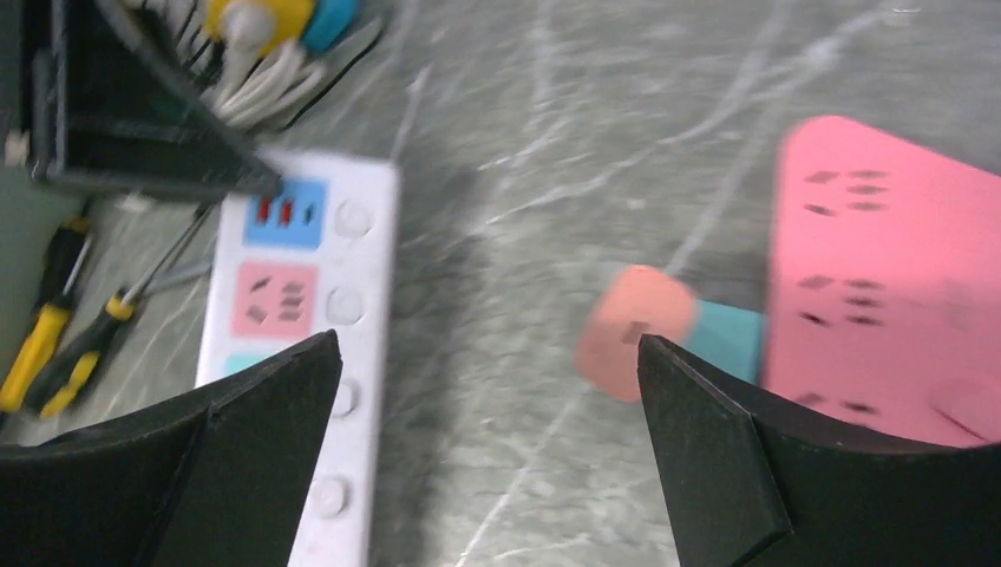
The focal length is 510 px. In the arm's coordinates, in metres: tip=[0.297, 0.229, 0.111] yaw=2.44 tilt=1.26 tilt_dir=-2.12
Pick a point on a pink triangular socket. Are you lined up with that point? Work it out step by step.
Pink triangular socket: at (875, 272)
Spot straight below the gripper: (590, 391)
Error right in the picture ~ 0.112 m
Error up in the picture ~ 0.029 m
Picture right, in the arm's axes = (cos(yaw), sin(yaw)) = (cos(2.44), sin(2.44)) = (-0.764, 0.645)
Picture up, in the arm's axes = (-sin(yaw), cos(yaw)) = (-0.645, -0.764)
Move = error right * picture right + error up * picture up = 0.112 * (-0.764, 0.645) + 0.029 * (-0.645, -0.764) = (-0.104, 0.050) m
Goal = tip + move = (0.297, 0.229) + (-0.104, 0.050) = (0.193, 0.279) m
Length of the move = sqrt((-0.104)**2 + 0.050**2) = 0.115 m
Lined up (within 0.02 m)? 0.115 >= 0.02, so no
